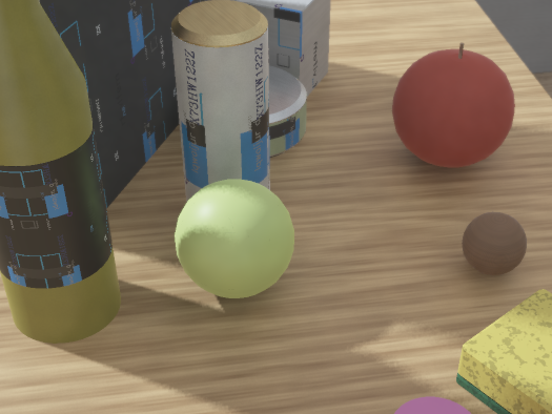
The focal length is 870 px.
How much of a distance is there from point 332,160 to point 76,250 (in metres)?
0.228

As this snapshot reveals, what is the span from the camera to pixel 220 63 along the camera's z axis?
18.39 inches

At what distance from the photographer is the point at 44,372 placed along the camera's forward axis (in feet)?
1.479

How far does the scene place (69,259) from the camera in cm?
43.7

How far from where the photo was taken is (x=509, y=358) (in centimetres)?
41.8

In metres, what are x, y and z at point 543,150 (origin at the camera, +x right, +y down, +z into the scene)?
(0.191, -0.040, 0.617)

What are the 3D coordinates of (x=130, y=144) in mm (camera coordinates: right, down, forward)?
(-96, -41, 577)

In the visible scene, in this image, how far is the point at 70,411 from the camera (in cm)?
43.0

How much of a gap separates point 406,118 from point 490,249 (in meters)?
0.123

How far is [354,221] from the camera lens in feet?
1.812

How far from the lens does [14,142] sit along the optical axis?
1.282ft

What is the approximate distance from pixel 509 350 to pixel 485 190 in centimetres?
17.8

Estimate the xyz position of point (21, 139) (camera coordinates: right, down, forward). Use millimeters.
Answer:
(-113, -30, 390)

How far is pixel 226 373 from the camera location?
0.449 meters

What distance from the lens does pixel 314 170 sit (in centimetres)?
59.8
